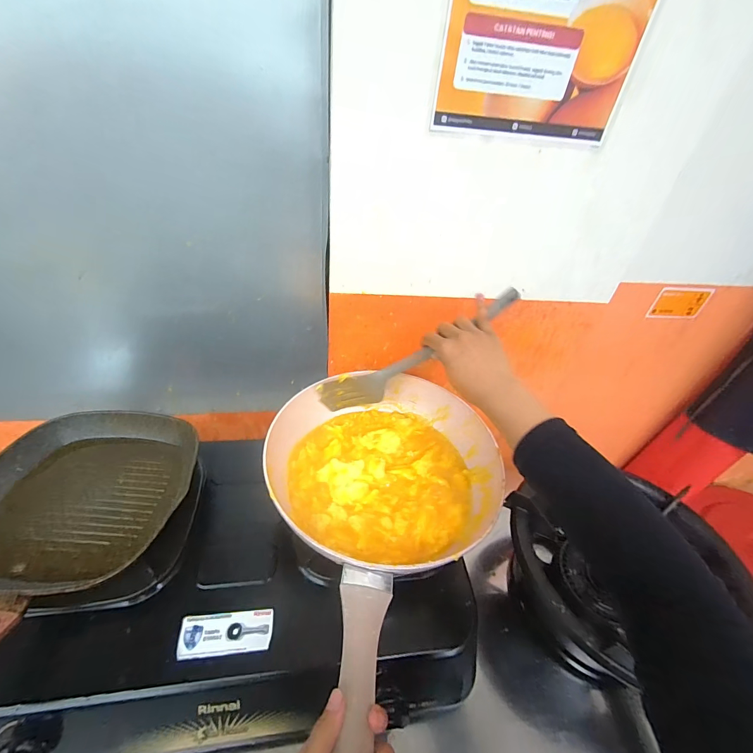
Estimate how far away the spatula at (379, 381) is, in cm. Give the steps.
Endpoints: (320, 401), (520, 299)
Physical size ≈ 31.3 cm
Size in pixels = √((520 - 320)² + (401 - 299)²) = 225 px
Focal length ≈ 360 px
Distance from the camera = focal length × physical size / size in pixels = 360 × 31.3 / 225 = 50.1 cm
